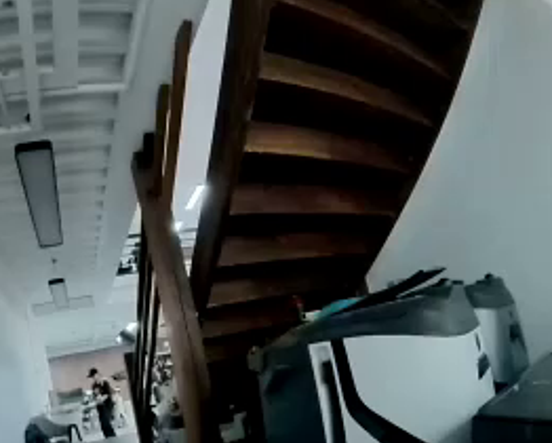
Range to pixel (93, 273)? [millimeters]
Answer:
About 3629 mm from the camera.
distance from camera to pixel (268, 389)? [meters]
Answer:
It's 0.993 m away.
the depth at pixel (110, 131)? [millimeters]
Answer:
It's about 2024 mm away.
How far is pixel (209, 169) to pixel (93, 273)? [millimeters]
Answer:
Somewhere around 3051 mm.
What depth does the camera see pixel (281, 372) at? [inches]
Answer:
Its depth is about 38.1 in.
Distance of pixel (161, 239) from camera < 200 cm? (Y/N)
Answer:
Y
